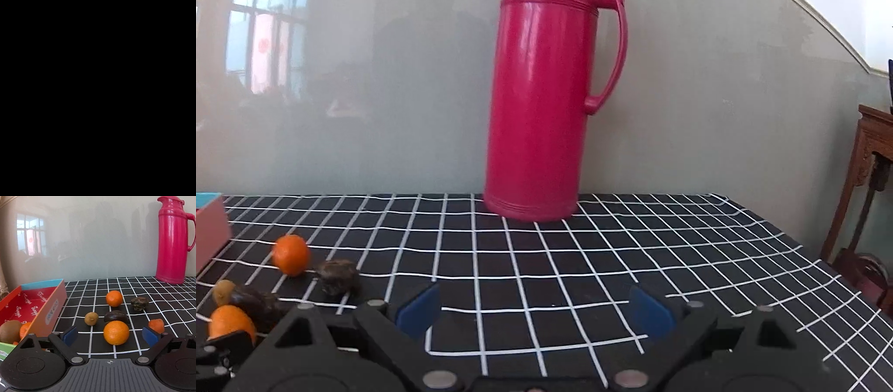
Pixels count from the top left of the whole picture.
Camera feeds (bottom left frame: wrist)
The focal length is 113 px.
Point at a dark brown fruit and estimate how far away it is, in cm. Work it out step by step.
Position in the image: (115, 317)
Edge pixels: (104, 316), (127, 317)
Apparent size = sqrt((127 - 104)^2 + (317 - 316)^2) = 23 px
Actual size: about 4.0 cm
Depth = focal length * actual size / apparent size = 113 * 4.0 / 23 = 19.7 cm
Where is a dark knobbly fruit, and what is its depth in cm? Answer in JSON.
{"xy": [139, 303], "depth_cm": 23.9}
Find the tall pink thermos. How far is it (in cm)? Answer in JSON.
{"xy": [173, 241], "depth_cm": 33.2}
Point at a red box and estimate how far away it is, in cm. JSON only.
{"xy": [35, 307], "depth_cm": 26.9}
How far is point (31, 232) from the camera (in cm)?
35.7
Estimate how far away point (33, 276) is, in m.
0.458
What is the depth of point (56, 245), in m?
0.408
